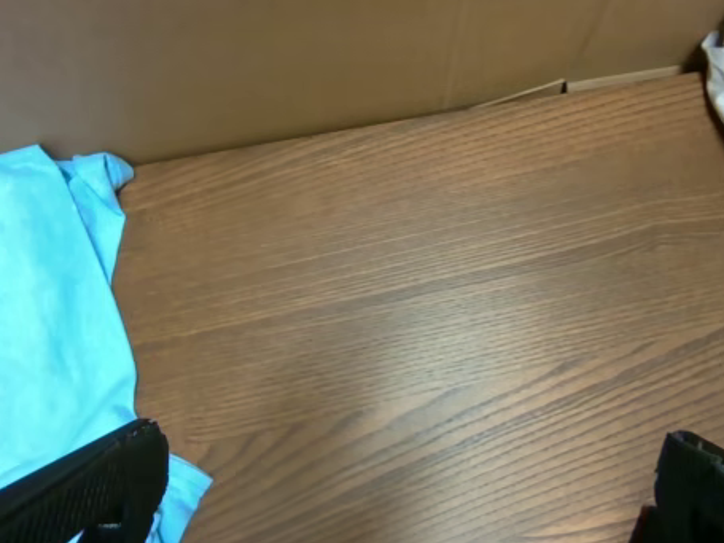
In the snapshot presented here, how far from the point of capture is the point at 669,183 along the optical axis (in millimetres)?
466

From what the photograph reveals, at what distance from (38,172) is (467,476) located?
0.419 metres

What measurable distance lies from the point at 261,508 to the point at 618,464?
0.284 metres

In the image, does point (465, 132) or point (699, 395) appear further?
point (465, 132)

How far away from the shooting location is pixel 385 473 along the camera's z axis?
406 millimetres

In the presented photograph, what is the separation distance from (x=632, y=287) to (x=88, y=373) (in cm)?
46.0

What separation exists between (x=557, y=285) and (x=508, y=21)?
228 millimetres

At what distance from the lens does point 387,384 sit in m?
0.426

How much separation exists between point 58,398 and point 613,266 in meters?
0.470

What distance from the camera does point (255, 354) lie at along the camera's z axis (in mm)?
438

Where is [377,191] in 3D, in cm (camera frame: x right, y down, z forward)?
(1.6, -7.3, 47.6)

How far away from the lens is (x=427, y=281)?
450 millimetres

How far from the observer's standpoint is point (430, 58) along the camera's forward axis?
436 millimetres

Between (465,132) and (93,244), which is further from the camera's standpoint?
(465,132)

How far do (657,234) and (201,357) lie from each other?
0.418 meters

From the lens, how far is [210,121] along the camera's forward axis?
17.94 inches

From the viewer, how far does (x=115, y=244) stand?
469 millimetres

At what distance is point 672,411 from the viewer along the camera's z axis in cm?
40.7

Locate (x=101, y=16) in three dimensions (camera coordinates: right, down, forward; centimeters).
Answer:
(-16.1, -15.8, 33.6)

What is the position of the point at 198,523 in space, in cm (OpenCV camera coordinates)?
(-12.2, 18.9, 40.3)

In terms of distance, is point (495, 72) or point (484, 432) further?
point (495, 72)
